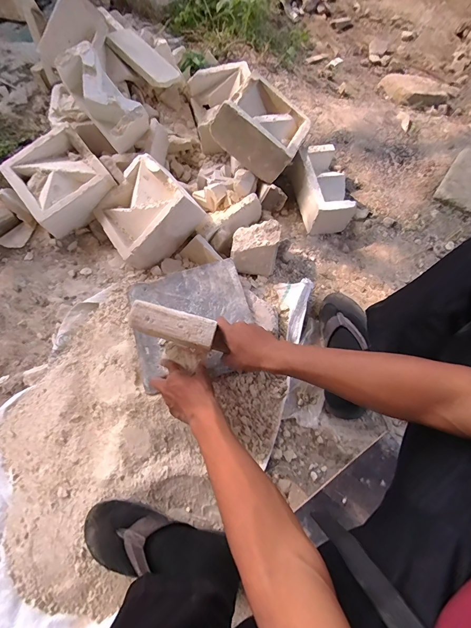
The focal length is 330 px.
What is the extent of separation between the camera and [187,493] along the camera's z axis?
0.595 m

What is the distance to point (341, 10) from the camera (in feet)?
5.280

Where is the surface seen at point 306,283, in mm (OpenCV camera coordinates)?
(154, -67, 714)

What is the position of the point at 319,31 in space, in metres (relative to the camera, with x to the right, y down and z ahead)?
(0.393, -1.323, 1.536)

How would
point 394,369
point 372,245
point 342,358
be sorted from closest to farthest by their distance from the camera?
point 394,369, point 342,358, point 372,245

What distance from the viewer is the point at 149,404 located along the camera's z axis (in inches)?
24.43

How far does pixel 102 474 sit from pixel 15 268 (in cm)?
55.2

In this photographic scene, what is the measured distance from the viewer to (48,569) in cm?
56.1

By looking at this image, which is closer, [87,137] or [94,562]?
[94,562]

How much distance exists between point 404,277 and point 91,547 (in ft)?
2.796

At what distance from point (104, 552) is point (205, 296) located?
0.486 meters

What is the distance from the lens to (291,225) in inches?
34.57

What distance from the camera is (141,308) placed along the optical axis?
538 mm

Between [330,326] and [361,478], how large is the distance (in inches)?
11.46

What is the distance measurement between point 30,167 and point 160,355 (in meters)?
0.577

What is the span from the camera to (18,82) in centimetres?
107.4

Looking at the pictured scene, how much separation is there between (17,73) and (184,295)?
104.4cm

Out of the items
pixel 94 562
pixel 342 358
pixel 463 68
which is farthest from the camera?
pixel 463 68

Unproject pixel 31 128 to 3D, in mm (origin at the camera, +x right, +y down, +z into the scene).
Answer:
(-619, -562, 995)

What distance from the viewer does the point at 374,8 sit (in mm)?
1625

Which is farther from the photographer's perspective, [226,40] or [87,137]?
[226,40]

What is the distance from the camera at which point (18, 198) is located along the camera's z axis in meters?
0.780

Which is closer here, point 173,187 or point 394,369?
point 394,369
